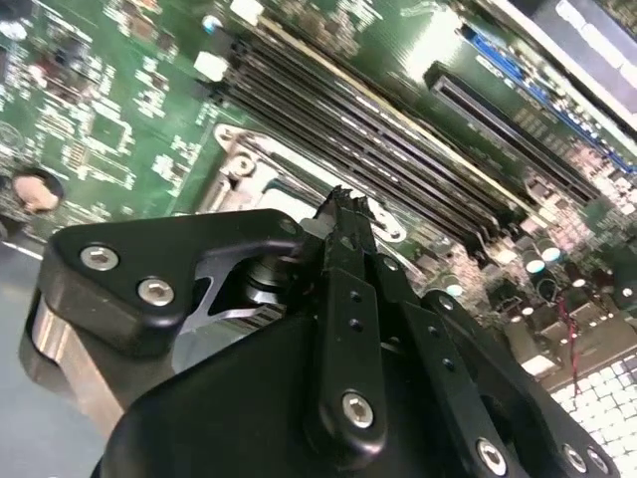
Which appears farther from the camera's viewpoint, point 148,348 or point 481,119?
point 481,119

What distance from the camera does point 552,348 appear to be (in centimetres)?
21.4

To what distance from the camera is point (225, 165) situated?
0.575ft

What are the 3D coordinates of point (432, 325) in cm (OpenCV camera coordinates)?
(2.8, 2.1, 9.4)

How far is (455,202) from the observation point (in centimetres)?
18.1

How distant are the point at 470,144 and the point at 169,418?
6.09 inches

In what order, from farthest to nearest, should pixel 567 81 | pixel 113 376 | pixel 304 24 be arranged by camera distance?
pixel 304 24 > pixel 567 81 > pixel 113 376

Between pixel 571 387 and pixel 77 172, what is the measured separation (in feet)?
0.889

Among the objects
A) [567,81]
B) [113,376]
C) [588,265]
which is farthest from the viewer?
[588,265]

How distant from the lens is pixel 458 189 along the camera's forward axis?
17.6cm

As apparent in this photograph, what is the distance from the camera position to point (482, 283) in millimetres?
214

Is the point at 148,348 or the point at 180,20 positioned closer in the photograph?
the point at 148,348

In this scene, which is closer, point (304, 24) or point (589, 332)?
point (304, 24)

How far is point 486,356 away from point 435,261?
103 mm

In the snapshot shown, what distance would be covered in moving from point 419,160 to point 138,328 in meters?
0.138

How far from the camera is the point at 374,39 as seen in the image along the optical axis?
144 millimetres

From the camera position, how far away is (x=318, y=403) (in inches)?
2.42

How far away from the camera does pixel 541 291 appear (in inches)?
7.78

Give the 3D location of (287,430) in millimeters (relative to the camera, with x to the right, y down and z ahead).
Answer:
(-5, 30, 61)

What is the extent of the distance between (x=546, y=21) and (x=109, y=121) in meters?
0.166

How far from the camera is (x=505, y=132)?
152 millimetres

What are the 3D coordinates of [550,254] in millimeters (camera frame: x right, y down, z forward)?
(113, 8, 189)
